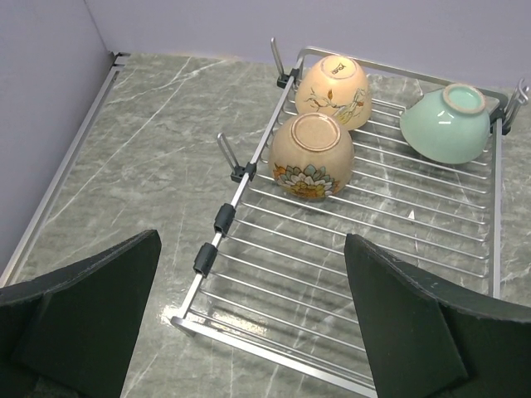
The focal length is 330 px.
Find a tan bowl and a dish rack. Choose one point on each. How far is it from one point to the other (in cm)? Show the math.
Tan bowl: at (312, 149), depth ~ 37.1 cm
Dish rack: at (274, 298), depth ~ 39.3 cm
Difference in the image plane ~ 18.2 cm
Depth difference = 39.3 - 37.1 = 2.2 cm
Straight-line distance = sqrt(difference in the image plane**2 + depth difference**2) = sqrt(18.2**2 + 2.2**2) = 18.3 cm
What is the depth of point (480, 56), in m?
0.540
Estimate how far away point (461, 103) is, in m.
0.408
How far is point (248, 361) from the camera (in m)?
0.360
